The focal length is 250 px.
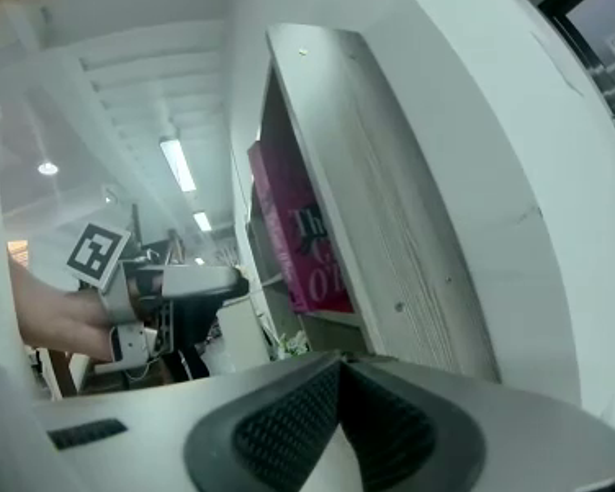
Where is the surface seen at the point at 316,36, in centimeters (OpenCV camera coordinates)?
(0.4, -25.2, 23.9)

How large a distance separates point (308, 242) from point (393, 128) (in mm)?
180

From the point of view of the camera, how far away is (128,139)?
2.235m

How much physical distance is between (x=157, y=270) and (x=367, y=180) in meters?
0.229

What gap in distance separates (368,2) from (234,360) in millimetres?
2142

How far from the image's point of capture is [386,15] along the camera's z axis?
0.704 ft

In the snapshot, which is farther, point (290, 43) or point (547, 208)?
point (290, 43)

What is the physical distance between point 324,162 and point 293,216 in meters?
0.134

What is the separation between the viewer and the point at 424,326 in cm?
19.8

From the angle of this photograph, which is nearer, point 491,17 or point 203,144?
point 491,17

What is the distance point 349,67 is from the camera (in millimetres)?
240

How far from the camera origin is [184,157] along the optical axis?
243.7 cm

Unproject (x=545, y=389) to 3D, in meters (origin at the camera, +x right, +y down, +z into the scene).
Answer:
(0.224, 0.148, 0.157)

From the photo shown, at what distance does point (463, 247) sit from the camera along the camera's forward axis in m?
0.225

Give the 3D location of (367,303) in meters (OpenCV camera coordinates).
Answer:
(0.047, 0.046, 0.189)

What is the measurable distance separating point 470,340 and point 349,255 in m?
0.156

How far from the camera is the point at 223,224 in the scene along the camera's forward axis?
4532mm

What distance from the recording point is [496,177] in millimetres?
172

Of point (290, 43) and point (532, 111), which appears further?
point (290, 43)

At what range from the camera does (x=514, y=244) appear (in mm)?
171

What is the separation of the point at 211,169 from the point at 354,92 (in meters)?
3.644

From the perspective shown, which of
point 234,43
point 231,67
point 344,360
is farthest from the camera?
point 231,67

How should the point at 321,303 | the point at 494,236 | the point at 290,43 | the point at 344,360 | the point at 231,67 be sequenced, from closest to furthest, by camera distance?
the point at 344,360
the point at 494,236
the point at 290,43
the point at 321,303
the point at 231,67
